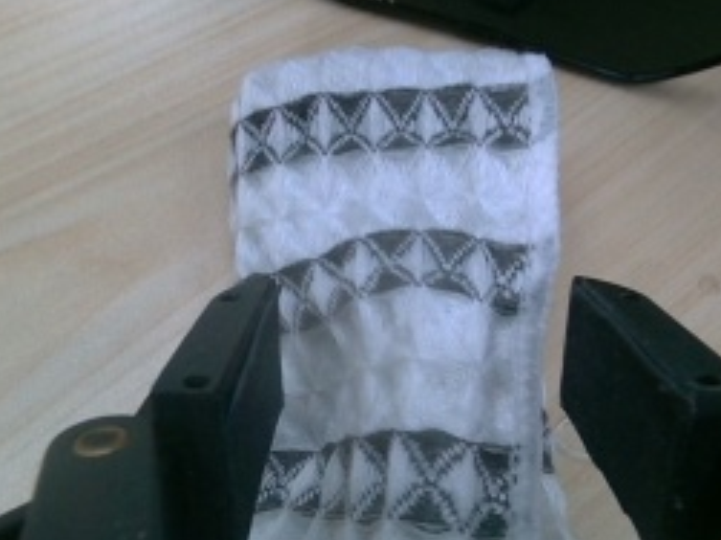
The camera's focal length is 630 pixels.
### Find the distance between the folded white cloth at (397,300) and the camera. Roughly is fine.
11 centimetres

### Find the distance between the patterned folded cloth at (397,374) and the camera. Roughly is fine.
10 centimetres

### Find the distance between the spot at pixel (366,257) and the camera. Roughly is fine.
11 centimetres

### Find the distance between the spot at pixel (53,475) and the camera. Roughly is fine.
6 centimetres

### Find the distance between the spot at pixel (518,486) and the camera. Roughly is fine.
9 centimetres

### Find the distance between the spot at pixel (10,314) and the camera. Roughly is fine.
14 centimetres

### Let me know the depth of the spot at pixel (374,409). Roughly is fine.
10 centimetres

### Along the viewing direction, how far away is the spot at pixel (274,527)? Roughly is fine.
11 centimetres

